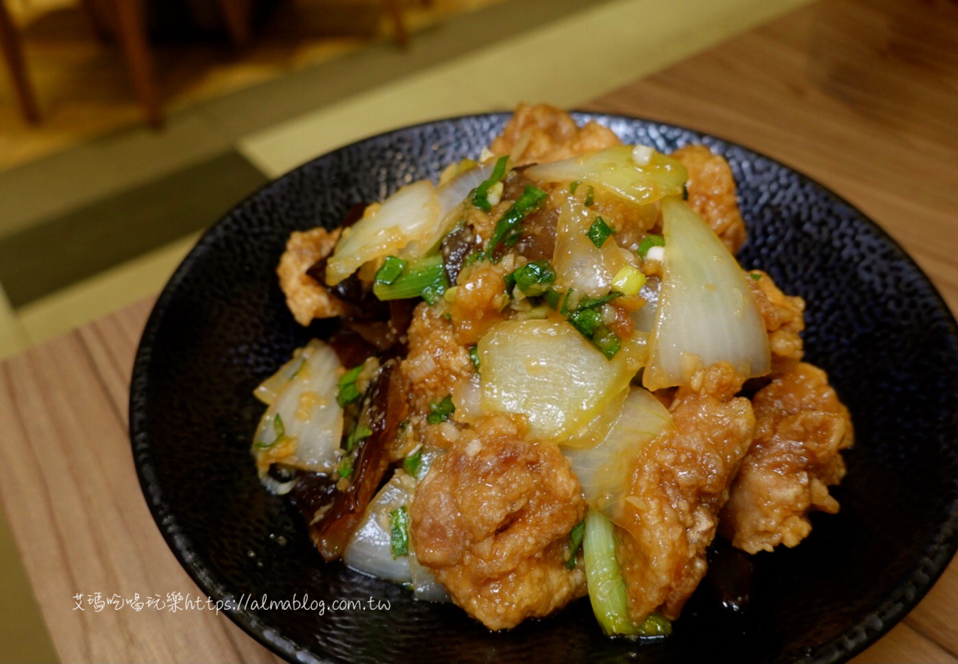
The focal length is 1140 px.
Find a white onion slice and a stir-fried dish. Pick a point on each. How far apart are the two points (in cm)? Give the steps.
White onion slice: pixel (702, 307), depth ~ 31.0 cm
Stir-fried dish: pixel (550, 384), depth ~ 30.7 cm
Offset across the image ~ 4.6 cm
Depth offset = 31.0 - 30.7 = 0.3 cm
Total distance = sqrt(offset across the image**2 + depth offset**2) = sqrt(4.6**2 + 0.3**2) = 4.6 cm
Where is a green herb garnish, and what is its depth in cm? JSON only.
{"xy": [416, 281], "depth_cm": 33.2}
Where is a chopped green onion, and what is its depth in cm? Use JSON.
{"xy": [604, 576], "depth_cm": 30.1}
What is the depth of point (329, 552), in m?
0.32
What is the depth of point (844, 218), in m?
0.37
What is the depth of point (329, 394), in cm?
35.3
